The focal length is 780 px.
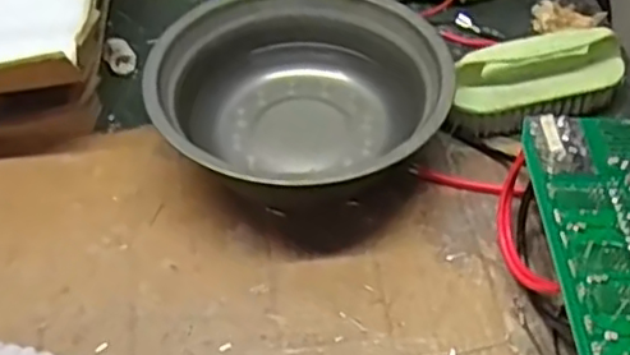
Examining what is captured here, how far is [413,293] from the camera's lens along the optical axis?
0.450 meters

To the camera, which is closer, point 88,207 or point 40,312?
point 40,312

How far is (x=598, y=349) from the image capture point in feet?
1.199

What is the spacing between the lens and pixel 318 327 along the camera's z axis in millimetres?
436

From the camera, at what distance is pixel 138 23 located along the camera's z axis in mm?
628

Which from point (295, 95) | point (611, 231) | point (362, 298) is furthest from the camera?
point (295, 95)

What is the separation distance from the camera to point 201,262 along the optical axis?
46.7 centimetres

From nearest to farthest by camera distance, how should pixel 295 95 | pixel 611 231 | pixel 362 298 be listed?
pixel 611 231 < pixel 362 298 < pixel 295 95

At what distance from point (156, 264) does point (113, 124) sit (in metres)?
0.127

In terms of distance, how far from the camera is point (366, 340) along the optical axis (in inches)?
16.95

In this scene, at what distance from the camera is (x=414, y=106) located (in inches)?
19.73

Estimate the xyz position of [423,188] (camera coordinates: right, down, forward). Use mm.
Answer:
(70, 7, 501)

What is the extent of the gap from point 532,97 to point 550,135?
91mm

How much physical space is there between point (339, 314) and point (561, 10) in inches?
12.74

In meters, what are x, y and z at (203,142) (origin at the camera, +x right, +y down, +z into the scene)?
(-0.073, -0.023, 0.514)

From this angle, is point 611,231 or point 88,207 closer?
point 611,231

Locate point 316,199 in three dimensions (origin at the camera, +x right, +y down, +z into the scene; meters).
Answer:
(0.001, 0.014, 0.486)

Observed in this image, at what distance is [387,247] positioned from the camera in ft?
1.551

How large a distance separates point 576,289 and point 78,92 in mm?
345

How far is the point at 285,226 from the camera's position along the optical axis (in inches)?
18.96

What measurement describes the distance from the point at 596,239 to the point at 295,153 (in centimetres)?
20.3

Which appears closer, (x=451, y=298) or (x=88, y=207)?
(x=451, y=298)

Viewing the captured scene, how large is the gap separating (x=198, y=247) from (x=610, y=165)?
9.58 inches
